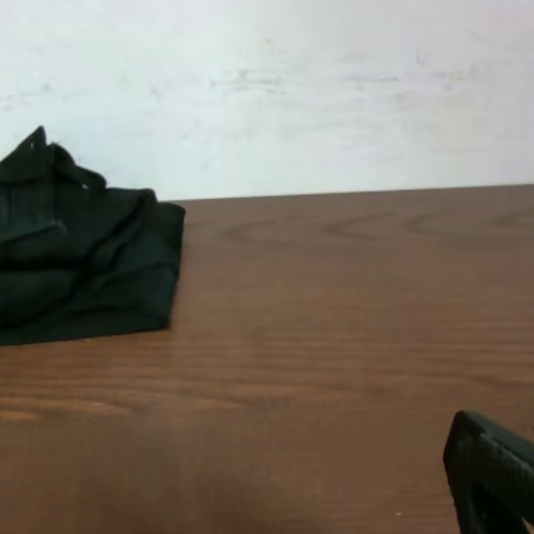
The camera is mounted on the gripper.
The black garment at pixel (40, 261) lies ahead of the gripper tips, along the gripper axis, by 26.9 cm.
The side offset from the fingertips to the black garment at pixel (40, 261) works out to 13.0 cm to the left.
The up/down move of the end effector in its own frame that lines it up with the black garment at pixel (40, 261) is 9.0 cm down.
